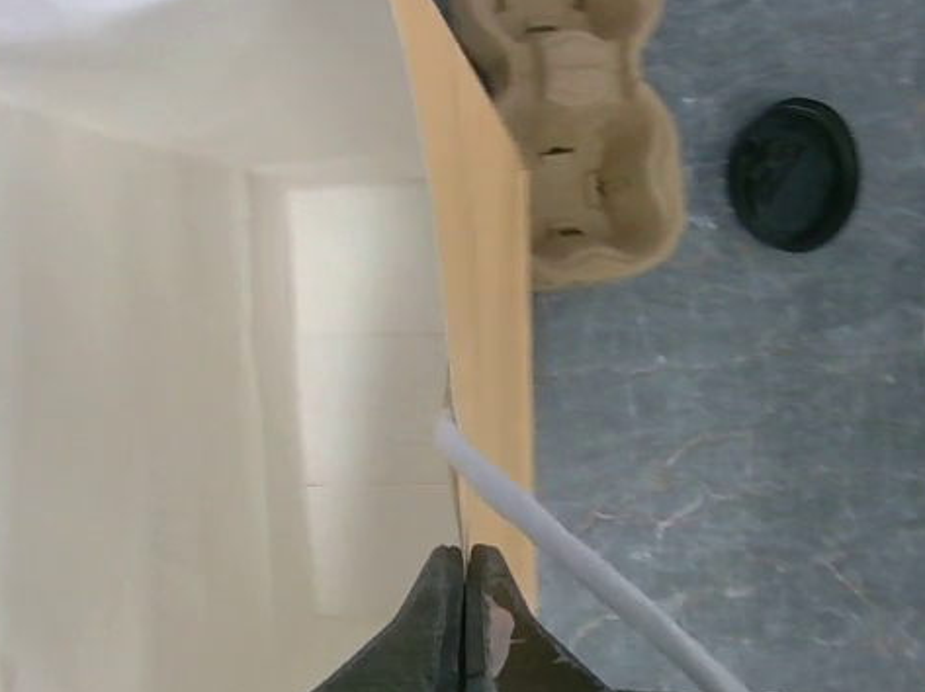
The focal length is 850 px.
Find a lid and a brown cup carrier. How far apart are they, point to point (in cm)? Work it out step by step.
Lid: pixel (794, 165), depth ≈ 52.6 cm
Brown cup carrier: pixel (552, 34), depth ≈ 42.5 cm
Gap in the image plane ≈ 16.4 cm
Depth gap = 52.6 − 42.5 = 10.1 cm
Straight-line distance = √(gap in the image plane² + depth gap²) = √(16.4² + 10.1²) = 19.3 cm
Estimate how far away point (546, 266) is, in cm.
42.5
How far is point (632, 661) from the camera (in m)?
0.543
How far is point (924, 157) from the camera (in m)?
0.561
